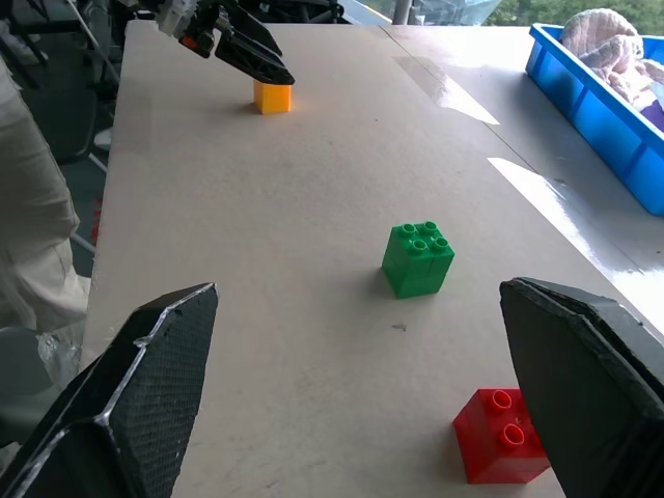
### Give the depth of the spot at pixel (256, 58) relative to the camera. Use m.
Approximately 0.364 meters.

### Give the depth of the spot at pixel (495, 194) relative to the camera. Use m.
Approximately 0.349 meters.

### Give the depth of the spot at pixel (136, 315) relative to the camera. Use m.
Approximately 0.074 meters.

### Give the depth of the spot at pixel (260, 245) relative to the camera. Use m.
Approximately 0.283 meters.

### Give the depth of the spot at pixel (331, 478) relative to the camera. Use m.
Approximately 0.184 meters.

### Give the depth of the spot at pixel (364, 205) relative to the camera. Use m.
Approximately 0.324 meters.

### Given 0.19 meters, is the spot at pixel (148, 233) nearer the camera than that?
No

